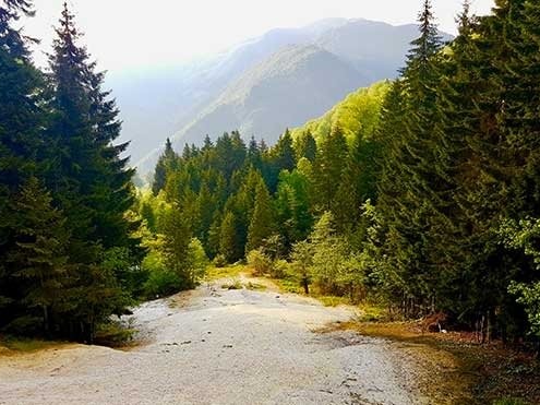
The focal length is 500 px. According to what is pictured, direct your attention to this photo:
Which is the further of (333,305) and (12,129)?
(333,305)

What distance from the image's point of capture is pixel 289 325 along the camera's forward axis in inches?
1132

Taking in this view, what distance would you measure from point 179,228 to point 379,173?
63.4ft

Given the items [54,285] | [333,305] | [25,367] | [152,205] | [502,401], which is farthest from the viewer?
[152,205]

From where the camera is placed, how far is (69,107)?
3047 cm

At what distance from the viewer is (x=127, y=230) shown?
107ft

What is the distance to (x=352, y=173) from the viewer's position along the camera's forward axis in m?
52.7

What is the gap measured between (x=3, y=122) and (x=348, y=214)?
32869 millimetres

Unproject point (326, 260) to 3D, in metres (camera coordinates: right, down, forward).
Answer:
(5.28, 5.41, 46.46)

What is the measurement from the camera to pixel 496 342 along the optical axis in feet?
71.4

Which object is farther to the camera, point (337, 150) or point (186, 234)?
point (337, 150)

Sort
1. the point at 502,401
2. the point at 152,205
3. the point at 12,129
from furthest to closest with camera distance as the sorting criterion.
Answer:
the point at 152,205 > the point at 12,129 > the point at 502,401

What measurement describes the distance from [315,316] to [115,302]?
49.4 feet

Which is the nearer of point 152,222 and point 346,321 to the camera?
point 346,321

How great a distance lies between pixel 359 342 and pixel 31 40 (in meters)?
24.3

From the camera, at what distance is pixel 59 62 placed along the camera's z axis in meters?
30.4

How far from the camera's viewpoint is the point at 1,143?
77.5 ft

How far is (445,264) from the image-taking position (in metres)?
22.4

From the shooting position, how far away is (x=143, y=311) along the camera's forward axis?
39152 millimetres

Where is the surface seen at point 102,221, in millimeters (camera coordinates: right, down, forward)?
(-10104, 1119, 29507)

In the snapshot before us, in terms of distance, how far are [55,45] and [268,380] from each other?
2554cm

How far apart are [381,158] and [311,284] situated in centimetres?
1566

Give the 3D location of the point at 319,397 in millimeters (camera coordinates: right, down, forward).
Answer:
(1364, 5444, 13859)
